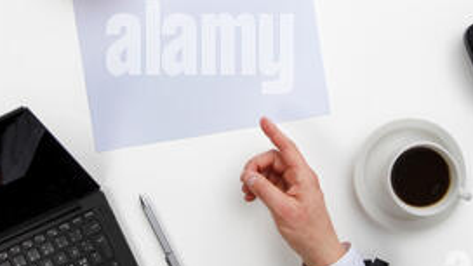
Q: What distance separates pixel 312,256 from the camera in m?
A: Approx. 1.118 metres
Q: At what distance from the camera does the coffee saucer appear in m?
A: Approx. 1.135 metres
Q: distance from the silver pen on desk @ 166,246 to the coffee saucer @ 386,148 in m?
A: Approx. 0.301 metres
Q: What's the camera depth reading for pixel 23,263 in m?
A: Approx. 1.113 metres
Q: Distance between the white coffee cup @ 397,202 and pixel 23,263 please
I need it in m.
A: Approx. 0.456 metres
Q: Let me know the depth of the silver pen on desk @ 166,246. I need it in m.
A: Approx. 1.151 metres
